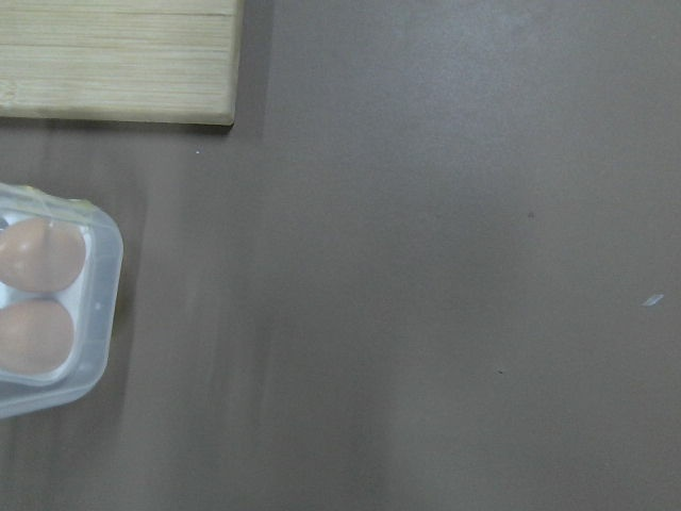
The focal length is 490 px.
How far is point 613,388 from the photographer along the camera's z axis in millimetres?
290

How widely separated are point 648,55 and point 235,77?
0.257 meters

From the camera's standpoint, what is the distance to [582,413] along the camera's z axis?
0.952 feet

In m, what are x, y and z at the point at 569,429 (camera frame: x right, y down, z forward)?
(0.135, 0.104, 0.290)

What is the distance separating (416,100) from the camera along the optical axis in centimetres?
31.0

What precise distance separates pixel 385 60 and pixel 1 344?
0.893 ft

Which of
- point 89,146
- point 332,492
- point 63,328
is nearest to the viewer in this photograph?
point 63,328

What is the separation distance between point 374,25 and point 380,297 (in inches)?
6.86

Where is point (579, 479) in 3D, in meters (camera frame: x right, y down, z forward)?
(0.139, 0.132, 0.288)

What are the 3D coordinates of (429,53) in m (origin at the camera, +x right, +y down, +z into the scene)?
(0.055, -0.127, 0.312)

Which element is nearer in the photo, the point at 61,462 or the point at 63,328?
the point at 63,328

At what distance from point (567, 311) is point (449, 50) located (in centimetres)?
17.7

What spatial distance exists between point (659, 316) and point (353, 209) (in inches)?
7.60

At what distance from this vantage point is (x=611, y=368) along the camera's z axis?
29.1cm

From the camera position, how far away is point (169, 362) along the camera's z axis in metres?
0.308

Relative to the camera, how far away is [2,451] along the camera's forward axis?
12.20 inches

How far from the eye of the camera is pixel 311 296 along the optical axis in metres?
0.306

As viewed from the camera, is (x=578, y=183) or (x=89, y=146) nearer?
(x=578, y=183)

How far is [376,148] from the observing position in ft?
1.016

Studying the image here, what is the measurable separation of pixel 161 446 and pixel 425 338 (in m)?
0.176

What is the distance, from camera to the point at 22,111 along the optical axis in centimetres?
31.1

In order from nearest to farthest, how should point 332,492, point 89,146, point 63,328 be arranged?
point 63,328, point 332,492, point 89,146
